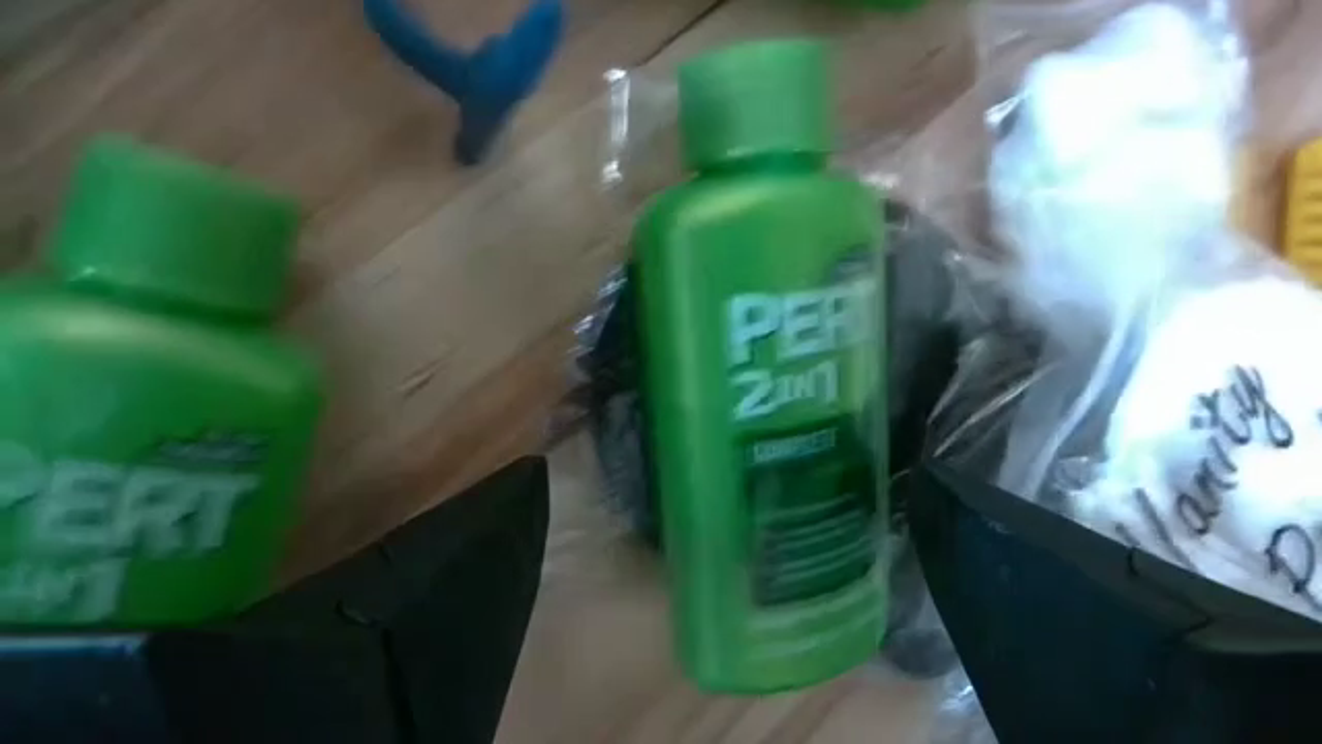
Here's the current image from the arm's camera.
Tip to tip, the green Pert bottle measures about ninety-seven millimetres.
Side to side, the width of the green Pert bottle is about thirty-eight millimetres.
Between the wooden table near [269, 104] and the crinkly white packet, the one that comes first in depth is the wooden table.
